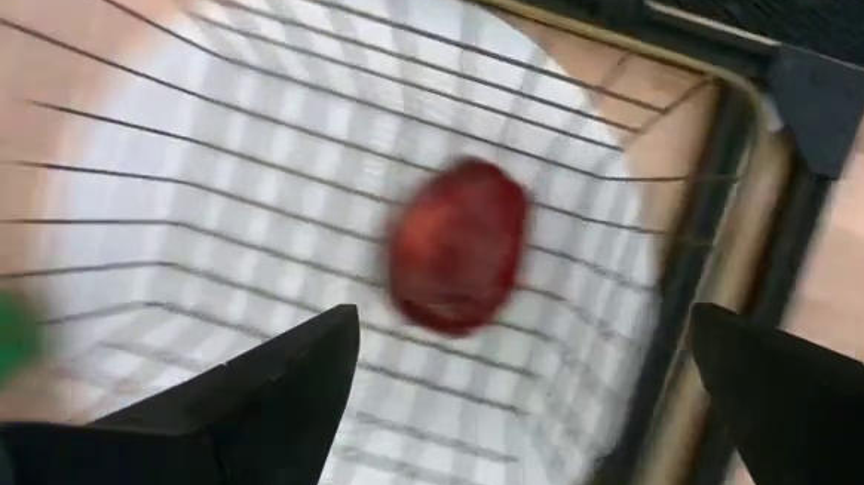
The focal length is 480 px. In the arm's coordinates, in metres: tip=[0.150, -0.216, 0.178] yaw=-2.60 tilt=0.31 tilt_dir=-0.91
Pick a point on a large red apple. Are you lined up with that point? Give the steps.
Large red apple: pixel (456, 238)
Spot straight below the gripper: (508, 266)
Gap right in the picture: about -0.024 m
Gap up in the picture: about 0.014 m
Picture right, in the arm's axes = (cos(yaw), sin(yaw)) = (cos(-2.60), sin(-2.60)) = (-0.857, -0.516)
Picture up, in the arm's axes = (-sin(yaw), cos(yaw)) = (0.516, -0.857)
Move = gap right * picture right + gap up * picture up = -0.024 * (-0.857, -0.516) + 0.014 * (0.516, -0.857) = (0.028, 0.000) m
New position = tip + move = (0.150, -0.216) + (0.028, 0.000) = (0.178, -0.216) m
Length of the move = sqrt(0.028^2 + 0.000^2) = 0.028 m
Lined up (within 0.02 m)? 0.028 >= 0.02, so no
